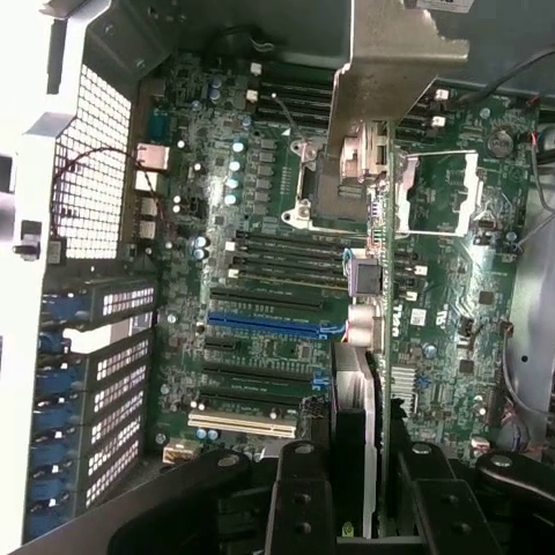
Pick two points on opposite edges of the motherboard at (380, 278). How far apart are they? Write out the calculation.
True span ≈ 29.5 cm
Edges: (147, 252), (510, 294)
Span in the image = √((510 − 147)² + (294 − 252)²) = 365 px
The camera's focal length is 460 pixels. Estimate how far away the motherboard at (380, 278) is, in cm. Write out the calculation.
Depth = focal length × true span / span in the image = 460 × 29.5 / 365 = 37.2 cm
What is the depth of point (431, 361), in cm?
37.4
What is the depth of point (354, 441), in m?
0.120
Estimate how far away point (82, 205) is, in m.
0.274
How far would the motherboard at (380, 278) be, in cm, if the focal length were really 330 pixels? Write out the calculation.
Depth = focal length × true span / span in the image = 330 × 29.5 / 365 = 26.7 cm
